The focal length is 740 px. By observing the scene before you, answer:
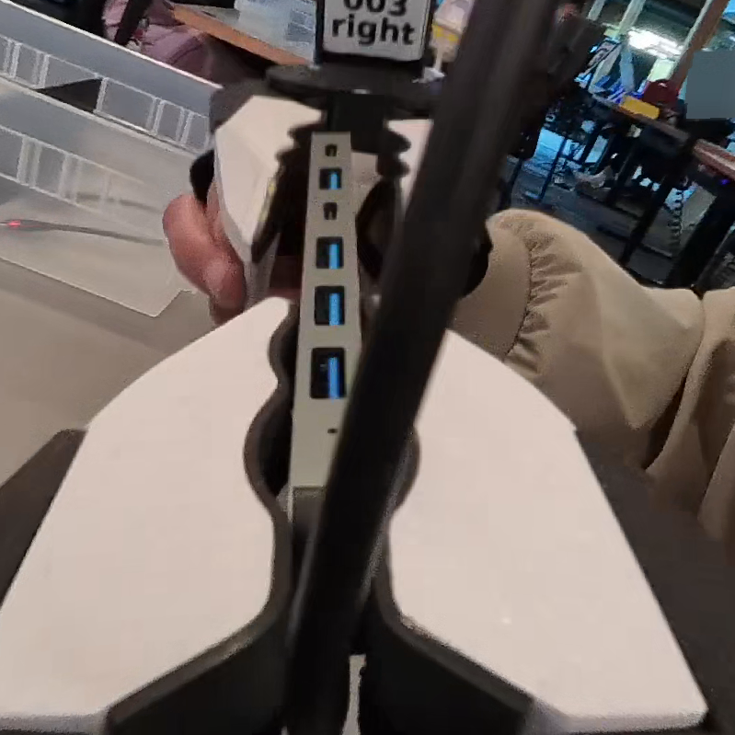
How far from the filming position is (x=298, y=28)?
180.8 cm

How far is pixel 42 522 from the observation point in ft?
0.26

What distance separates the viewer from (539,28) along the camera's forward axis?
0.06 metres

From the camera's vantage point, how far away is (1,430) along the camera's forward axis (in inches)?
11.88

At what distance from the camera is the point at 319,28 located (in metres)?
0.29

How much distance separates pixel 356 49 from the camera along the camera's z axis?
0.29 meters

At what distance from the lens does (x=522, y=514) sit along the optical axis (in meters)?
0.08

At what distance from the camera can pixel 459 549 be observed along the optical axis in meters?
0.08

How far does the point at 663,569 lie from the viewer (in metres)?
0.08
